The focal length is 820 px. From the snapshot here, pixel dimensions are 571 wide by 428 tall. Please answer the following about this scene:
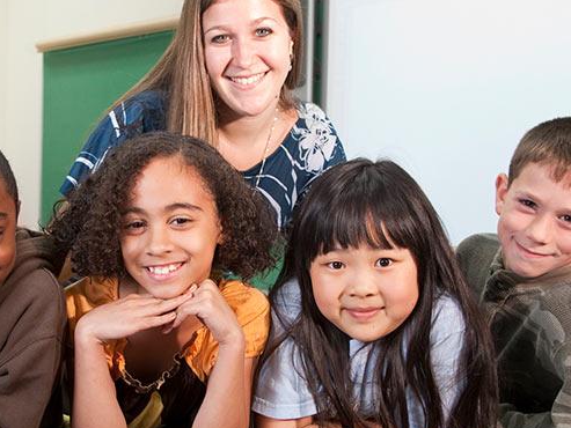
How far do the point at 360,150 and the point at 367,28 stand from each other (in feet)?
1.48

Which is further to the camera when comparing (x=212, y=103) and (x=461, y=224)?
(x=461, y=224)

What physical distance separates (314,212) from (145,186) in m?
0.24

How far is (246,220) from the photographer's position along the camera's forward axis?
1184 mm

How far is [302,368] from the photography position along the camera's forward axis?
1124 mm

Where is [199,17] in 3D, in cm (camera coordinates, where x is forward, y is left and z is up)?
(156, 16, 37)

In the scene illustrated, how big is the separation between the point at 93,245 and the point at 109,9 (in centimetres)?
324

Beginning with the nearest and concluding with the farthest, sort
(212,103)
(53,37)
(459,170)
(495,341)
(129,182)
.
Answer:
(129,182), (495,341), (212,103), (459,170), (53,37)

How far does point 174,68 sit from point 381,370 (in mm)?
775

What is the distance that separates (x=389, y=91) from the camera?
3.05 meters

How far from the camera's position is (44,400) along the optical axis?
3.34ft

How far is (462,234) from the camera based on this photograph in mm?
2924

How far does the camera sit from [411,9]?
9.80 ft

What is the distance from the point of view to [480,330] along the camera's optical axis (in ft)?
3.79

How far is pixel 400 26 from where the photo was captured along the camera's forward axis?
9.90ft

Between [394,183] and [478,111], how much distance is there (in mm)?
1788

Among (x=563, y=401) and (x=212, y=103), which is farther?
(x=212, y=103)

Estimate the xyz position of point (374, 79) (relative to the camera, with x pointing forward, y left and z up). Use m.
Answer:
(3.09, -0.32, 0.50)

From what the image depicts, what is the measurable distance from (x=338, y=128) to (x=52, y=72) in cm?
198

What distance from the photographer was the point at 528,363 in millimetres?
1303

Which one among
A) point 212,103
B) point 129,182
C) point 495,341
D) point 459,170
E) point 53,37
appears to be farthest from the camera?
point 53,37

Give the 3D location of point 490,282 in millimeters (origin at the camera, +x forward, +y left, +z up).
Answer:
(1404, -339, -116)

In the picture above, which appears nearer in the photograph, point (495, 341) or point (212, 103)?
point (495, 341)
